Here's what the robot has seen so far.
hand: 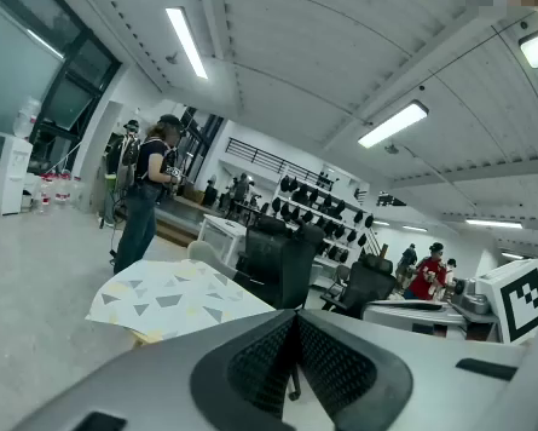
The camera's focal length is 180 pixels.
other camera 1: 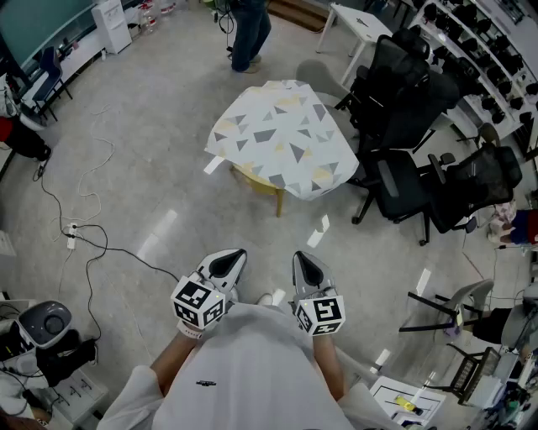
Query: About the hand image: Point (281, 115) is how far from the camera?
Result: About 10.5 ft from the camera.
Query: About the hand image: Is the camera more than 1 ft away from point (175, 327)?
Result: Yes.
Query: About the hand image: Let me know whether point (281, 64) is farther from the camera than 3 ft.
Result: Yes.
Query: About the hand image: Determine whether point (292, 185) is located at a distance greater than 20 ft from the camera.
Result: No.
